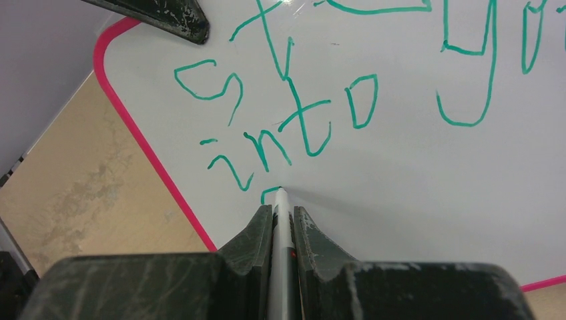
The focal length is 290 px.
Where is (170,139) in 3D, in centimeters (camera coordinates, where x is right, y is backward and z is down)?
(-7.2, -17.7, -1.5)

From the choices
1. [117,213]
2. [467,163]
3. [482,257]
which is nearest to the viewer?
[467,163]

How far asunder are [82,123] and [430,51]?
0.543 metres

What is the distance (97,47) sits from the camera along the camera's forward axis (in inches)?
6.27

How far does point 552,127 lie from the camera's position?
165 millimetres

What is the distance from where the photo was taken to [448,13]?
147 mm

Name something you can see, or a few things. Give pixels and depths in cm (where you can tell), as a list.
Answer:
- short fresh green stroke [271,189]
- white marker [281,227]: 11.9 cm

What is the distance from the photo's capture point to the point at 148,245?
0.361 metres

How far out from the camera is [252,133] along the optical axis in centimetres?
17.5

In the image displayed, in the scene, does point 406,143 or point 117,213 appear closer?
point 406,143

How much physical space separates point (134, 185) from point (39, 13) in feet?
1.197

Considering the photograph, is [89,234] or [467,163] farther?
[89,234]

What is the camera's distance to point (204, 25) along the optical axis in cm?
15.1

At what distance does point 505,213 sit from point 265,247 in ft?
0.586

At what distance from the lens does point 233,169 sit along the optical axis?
0.184 metres

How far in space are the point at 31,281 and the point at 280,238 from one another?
1.563 ft

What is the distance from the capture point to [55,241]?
413 millimetres

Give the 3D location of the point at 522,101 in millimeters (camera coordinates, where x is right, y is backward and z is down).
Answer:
(132, -160, -35)
